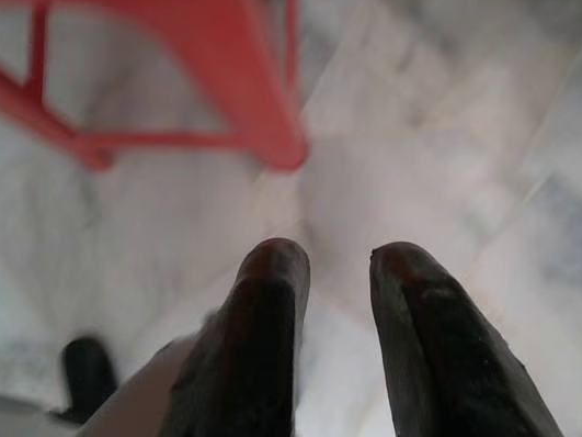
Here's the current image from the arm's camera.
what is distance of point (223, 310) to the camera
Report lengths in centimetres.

7.5 cm

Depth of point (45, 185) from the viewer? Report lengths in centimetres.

67.7 cm

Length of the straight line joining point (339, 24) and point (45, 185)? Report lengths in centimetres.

49.6 cm

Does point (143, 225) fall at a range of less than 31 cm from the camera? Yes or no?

No

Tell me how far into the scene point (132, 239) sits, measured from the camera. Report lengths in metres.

0.661 m

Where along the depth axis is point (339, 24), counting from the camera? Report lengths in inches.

25.5 in

